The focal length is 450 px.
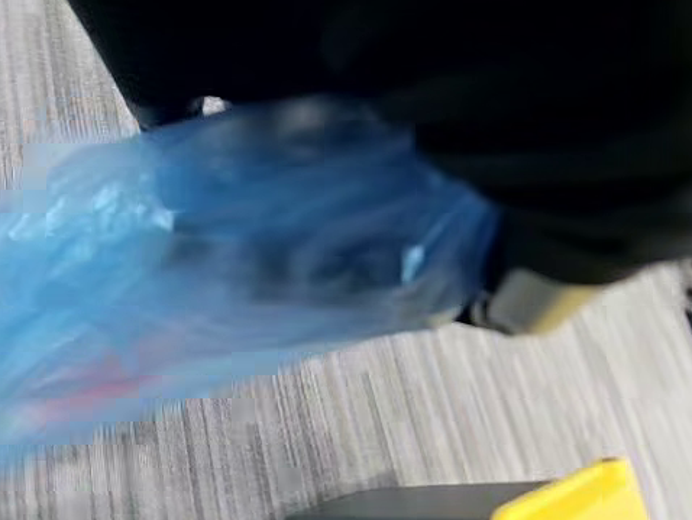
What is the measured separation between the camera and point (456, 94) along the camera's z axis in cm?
6.5

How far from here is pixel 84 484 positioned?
1.756ft

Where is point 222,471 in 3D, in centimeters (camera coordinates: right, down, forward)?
(-18.5, 31.5, 64.2)

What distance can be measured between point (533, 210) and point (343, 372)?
80.8cm

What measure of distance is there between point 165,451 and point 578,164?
674 mm

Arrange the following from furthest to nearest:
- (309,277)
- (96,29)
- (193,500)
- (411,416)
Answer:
(411,416), (193,500), (309,277), (96,29)

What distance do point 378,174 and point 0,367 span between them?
4.25 inches

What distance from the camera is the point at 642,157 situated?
6.0 cm

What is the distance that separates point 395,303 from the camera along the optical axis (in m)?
0.119

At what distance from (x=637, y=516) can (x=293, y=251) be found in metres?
0.617

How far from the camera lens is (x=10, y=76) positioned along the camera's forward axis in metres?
0.695

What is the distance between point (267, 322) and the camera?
0.119 m

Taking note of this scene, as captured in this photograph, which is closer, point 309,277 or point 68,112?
point 309,277

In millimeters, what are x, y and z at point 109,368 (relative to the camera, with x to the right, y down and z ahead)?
(-61, 28, 112)

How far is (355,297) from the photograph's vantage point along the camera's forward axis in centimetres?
11.6

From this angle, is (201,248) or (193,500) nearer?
(201,248)

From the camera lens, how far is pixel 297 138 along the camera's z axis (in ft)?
0.340

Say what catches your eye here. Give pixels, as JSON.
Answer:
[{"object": "bag", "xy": [136, 297]}]
